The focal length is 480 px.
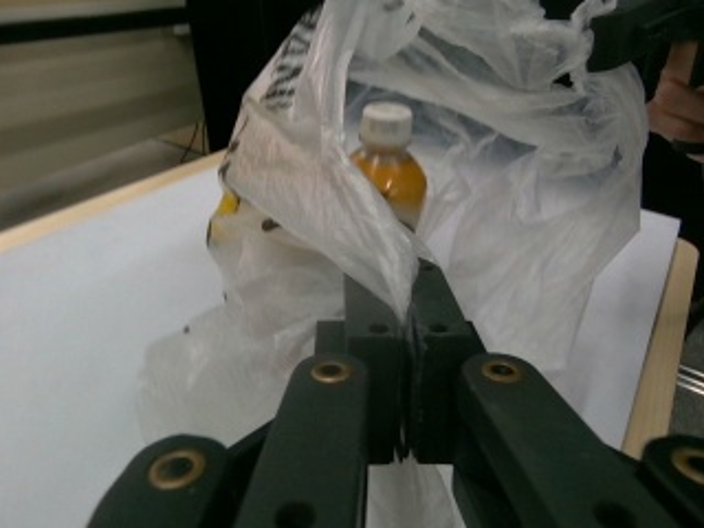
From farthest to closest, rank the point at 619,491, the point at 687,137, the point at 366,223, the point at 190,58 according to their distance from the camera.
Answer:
the point at 190,58, the point at 687,137, the point at 366,223, the point at 619,491

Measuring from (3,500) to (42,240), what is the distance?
0.874ft

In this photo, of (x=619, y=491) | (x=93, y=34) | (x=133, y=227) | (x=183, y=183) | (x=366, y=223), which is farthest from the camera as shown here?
(x=93, y=34)

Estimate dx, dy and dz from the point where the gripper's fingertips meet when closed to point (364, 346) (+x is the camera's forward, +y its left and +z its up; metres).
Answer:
(-0.032, 0.005, -0.007)

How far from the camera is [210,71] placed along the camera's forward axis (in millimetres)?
1507

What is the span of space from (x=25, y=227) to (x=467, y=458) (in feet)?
1.744

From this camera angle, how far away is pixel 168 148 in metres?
2.150

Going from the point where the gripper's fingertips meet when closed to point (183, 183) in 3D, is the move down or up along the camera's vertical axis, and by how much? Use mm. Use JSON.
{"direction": "up", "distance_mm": 101}

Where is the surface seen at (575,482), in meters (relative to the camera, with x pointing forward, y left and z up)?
(0.050, -0.023, -0.023)

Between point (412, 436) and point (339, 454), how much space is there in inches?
1.19

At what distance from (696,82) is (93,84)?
1741mm

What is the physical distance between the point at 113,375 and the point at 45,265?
0.524 ft

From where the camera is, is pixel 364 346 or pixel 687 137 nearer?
pixel 364 346

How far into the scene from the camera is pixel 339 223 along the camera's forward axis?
0.108 m

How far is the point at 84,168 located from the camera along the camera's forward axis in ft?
6.033

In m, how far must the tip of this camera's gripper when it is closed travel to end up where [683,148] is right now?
0.271

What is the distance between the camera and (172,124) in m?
1.898

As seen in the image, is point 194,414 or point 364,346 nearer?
point 364,346

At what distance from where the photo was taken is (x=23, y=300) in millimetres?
373

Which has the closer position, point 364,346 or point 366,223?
point 364,346

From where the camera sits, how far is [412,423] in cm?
8.3

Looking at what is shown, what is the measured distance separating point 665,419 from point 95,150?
179.2cm

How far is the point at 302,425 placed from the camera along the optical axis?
0.199 feet

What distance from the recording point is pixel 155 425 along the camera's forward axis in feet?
0.945

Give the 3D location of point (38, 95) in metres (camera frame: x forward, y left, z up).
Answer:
(1.415, 0.948, 0.509)

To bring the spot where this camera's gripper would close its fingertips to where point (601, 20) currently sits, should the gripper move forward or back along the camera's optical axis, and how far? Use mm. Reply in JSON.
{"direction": "forward", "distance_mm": 83}

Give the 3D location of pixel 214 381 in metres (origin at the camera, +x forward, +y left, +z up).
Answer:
(0.306, 0.089, -0.076)
